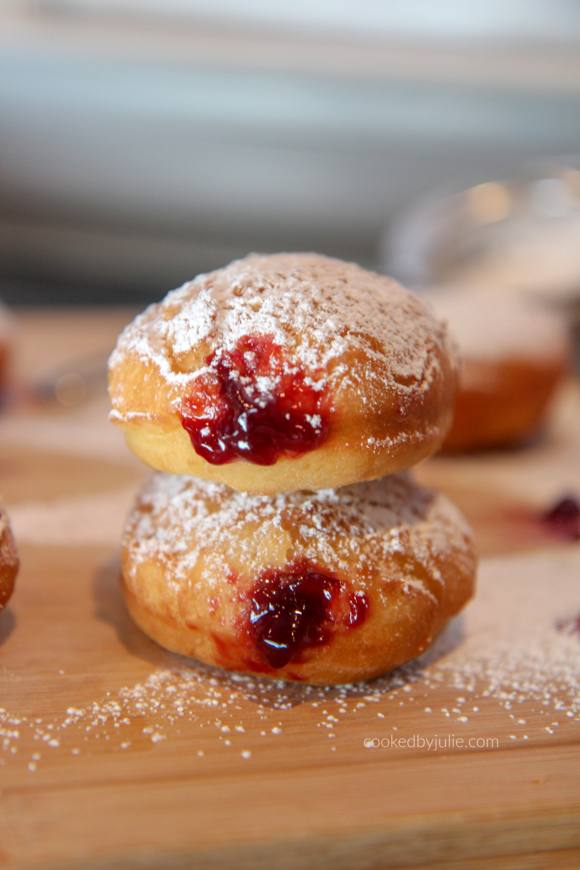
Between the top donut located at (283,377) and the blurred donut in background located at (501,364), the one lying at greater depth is the blurred donut in background.
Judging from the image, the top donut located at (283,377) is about 70 mm long.
